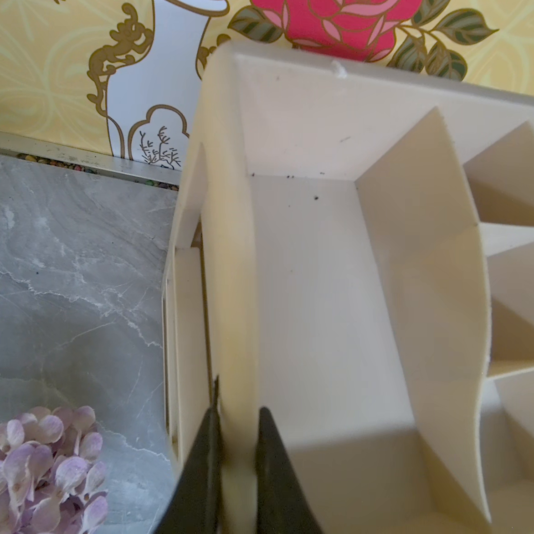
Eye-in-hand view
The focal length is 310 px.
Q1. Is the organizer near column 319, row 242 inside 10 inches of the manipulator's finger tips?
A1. yes

